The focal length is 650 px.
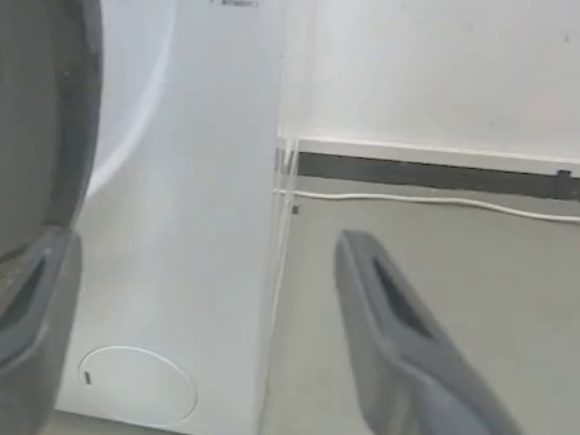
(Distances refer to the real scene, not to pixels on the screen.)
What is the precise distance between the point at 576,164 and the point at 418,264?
0.300 metres

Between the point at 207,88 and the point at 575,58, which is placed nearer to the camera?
the point at 207,88

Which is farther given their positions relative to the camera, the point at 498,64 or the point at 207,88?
the point at 498,64

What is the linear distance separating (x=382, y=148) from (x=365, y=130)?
0.040 meters

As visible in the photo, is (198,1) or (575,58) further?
(575,58)

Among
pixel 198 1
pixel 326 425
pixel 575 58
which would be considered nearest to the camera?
pixel 198 1

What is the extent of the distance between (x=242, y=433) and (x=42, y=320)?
556 millimetres

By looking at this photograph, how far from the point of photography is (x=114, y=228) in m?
0.478

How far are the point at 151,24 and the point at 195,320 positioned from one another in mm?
244

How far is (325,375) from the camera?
29.16 inches

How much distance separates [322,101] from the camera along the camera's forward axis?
3.269 feet

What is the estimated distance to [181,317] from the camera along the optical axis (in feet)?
1.724

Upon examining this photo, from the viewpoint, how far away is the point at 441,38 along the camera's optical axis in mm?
927

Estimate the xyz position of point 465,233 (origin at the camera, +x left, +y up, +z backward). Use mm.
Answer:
(-248, -24, -975)

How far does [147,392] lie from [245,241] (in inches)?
8.40

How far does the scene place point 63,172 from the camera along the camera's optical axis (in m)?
0.355

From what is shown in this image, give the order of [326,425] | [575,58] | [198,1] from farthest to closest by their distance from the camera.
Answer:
[575,58]
[326,425]
[198,1]

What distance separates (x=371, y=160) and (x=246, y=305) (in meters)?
0.574

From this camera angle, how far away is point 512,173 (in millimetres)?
1024

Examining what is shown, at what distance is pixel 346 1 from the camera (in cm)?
90.9

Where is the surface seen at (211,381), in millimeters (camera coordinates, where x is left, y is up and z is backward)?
(71, -147, -570)

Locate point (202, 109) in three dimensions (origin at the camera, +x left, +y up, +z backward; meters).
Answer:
(0.058, 0.070, -0.413)

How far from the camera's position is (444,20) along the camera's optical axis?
0.913 meters
